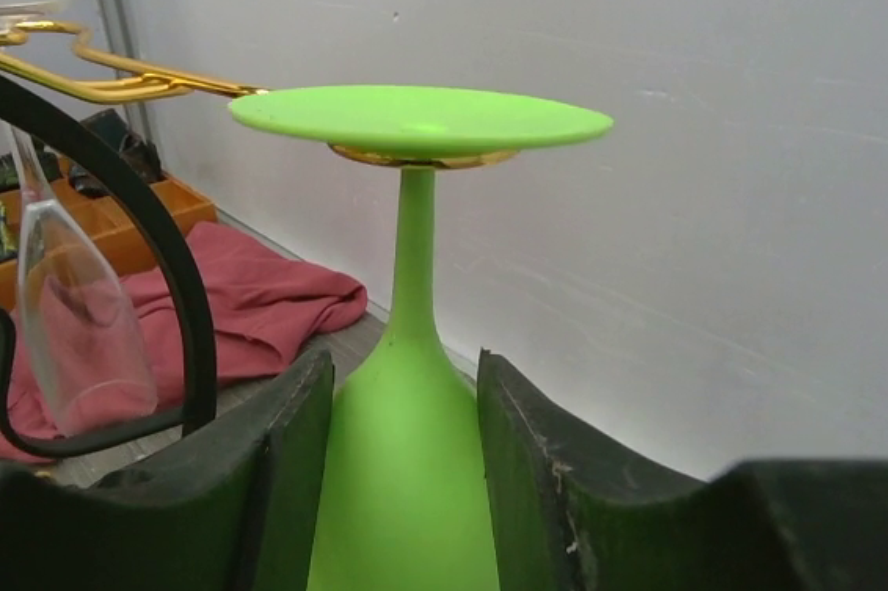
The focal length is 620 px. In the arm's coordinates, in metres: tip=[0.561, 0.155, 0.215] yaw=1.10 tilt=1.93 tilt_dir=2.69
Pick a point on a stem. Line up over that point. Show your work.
Stem: pixel (411, 319)
Where the gripper would land: (403, 364)
Offset right in the picture ≈ 0.000 m
Offset up in the picture ≈ -0.005 m, after correcting for the viewing angle (in raw pixels, the point is above the landing spot)
Picture right, in the arm's axes = (cos(yaw), sin(yaw)) = (cos(1.10), sin(1.10)) = (0.454, 0.891)
Picture up, in the arm's axes = (-sin(yaw), cos(yaw)) = (-0.891, 0.454)
Move = offset right × picture right + offset up × picture up = 0.000 × (0.454, 0.891) + (-0.005) × (-0.891, 0.454) = (0.004, -0.002) m
Target = tip + move = (0.561, 0.155) + (0.004, -0.002) = (0.565, 0.153) m
Distance to move = √(0.004² + (-0.002)²) = 0.004 m
Lined up before moving (within 0.02 m)? 0.004 < 0.02, so yes
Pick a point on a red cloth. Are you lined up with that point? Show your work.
Red cloth: pixel (272, 300)
Where the gripper would land: (403, 364)
Offset right in the picture ≈ -0.105 m
Offset up in the picture ≈ 0.312 m
Picture right, in the arm's axes = (cos(yaw), sin(yaw)) = (cos(1.10), sin(1.10)) = (0.454, 0.891)
Picture up, in the arm's axes = (-sin(yaw), cos(yaw)) = (-0.891, 0.454)
Move = offset right × picture right + offset up × picture up = -0.105 × (0.454, 0.891) + 0.312 × (-0.891, 0.454) = (-0.326, 0.048) m
Target = tip + move = (0.561, 0.155) + (-0.326, 0.048) = (0.235, 0.203) m
Distance to move = √((-0.326)² + 0.048²) = 0.330 m
Lined up (within 0.02 m)? 0.330 ≥ 0.02, so no
